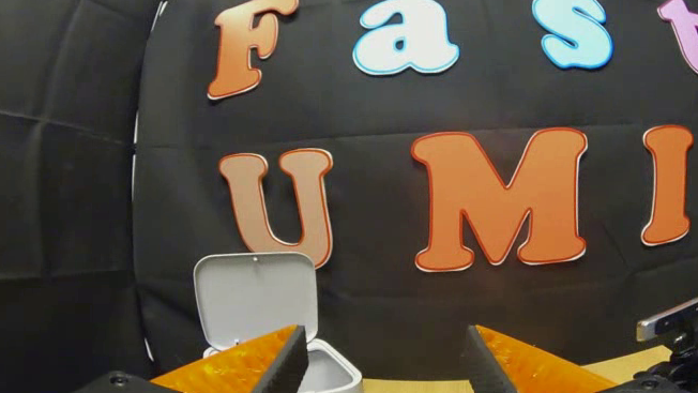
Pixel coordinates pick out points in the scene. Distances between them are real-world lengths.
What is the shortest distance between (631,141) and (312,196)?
0.761 m

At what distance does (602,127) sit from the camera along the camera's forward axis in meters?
0.588

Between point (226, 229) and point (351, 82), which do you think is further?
point (226, 229)

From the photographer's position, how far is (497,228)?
0.679m

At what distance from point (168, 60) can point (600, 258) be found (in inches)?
54.43

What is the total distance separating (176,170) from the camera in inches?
35.69

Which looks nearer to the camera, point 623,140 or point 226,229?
point 623,140

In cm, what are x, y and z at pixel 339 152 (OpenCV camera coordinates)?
(-2.2, -11.3, 77.3)

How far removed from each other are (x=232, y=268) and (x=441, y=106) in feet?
1.839

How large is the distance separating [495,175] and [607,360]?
724 mm

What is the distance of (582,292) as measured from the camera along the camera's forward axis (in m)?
0.643

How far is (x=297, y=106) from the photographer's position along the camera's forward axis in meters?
0.817

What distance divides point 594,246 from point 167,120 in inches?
47.34

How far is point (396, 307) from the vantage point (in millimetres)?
784

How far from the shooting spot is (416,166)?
2.359 feet

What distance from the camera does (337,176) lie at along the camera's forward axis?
2.554 ft

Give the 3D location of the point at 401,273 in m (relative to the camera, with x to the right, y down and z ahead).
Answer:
(0.119, 0.203, 0.765)

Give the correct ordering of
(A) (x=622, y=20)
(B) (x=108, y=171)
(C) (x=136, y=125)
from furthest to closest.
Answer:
(C) (x=136, y=125) → (B) (x=108, y=171) → (A) (x=622, y=20)

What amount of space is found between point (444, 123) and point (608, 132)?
38.3cm

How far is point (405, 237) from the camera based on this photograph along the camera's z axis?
29.49 inches

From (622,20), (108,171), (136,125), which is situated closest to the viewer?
(622,20)

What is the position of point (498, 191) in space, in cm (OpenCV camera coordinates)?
(31.0, -0.8, 66.6)

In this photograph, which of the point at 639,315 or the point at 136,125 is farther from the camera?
the point at 136,125
